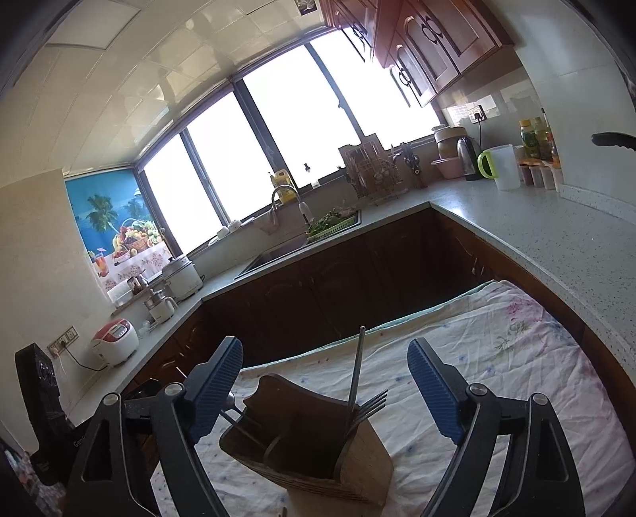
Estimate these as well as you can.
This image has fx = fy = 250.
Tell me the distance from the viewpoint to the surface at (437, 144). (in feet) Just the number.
4.0

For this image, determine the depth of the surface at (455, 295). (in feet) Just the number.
3.8

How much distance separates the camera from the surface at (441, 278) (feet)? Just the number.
3.8

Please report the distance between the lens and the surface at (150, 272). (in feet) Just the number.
5.8

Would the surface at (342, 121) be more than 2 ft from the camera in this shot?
yes

